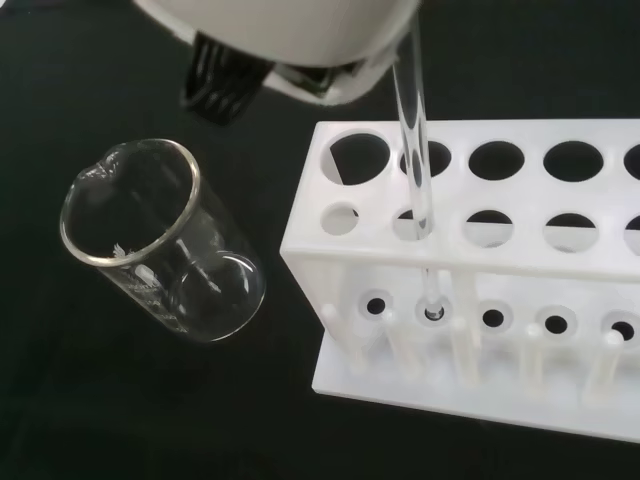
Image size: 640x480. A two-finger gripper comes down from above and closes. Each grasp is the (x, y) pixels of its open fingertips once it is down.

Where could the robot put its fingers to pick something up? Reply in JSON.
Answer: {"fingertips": [[320, 320], [378, 339]]}

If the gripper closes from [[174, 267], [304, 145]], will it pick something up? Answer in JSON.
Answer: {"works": false, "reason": "finger_hits_object"}

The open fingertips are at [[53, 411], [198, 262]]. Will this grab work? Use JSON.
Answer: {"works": false, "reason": "finger_hits_object"}

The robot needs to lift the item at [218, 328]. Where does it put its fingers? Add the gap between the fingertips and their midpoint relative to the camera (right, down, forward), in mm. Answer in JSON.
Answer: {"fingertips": [[81, 292], [229, 173]], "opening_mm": 90, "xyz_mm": [-80, -5, 296]}

